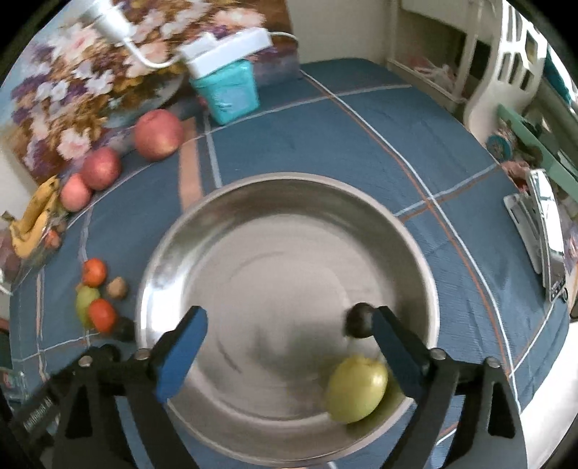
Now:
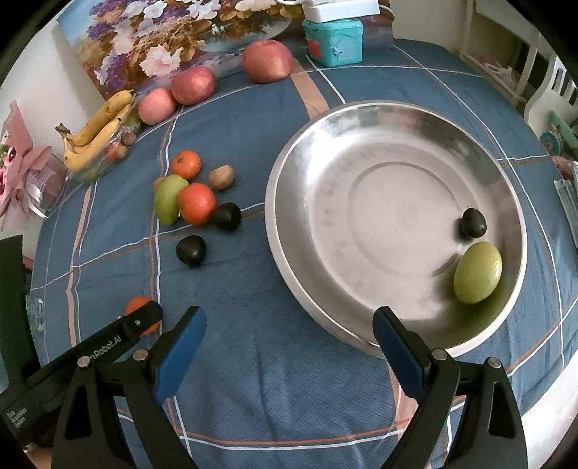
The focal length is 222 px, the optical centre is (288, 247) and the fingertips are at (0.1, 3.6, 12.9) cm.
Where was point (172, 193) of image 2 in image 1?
[85, 306]
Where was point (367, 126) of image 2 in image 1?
[234, 213]
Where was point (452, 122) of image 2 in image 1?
[337, 183]
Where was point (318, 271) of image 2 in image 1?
[185, 385]
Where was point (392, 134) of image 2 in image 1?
[264, 216]
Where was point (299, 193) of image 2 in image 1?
[167, 311]
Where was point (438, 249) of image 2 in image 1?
[313, 353]
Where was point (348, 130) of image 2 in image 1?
[212, 224]
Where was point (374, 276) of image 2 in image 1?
[239, 386]
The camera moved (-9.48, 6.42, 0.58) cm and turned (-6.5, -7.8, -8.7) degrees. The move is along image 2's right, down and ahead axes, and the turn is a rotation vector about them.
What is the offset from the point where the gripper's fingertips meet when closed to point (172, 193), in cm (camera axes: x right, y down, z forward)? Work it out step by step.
In image 1: (85, 306)
Lens distortion: too large to triangulate
Depth by eye ≈ 19.0 cm
Right of the camera ≈ -11.3 cm
Down from the camera ≈ -5.3 cm
From the fingertips = (right, down, depth) - fingertips = (-11.3, -5.3, 19.0) - (0.1, 3.6, 12.9) = (-11.4, -8.9, 6.1) cm
Between the fingers? no
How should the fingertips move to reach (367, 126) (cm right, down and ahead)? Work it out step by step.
In image 1: (234, 213)
Lens distortion: too large to triangulate
Depth by eye ≈ 18.7 cm
Right of the camera ≈ 7.9 cm
Down from the camera ≈ -12.1 cm
From the fingertips = (right, down, depth) - fingertips = (7.9, -12.1, 18.7) - (0.1, 3.6, 12.9) = (7.8, -15.7, 5.8) cm
Between the fingers? no
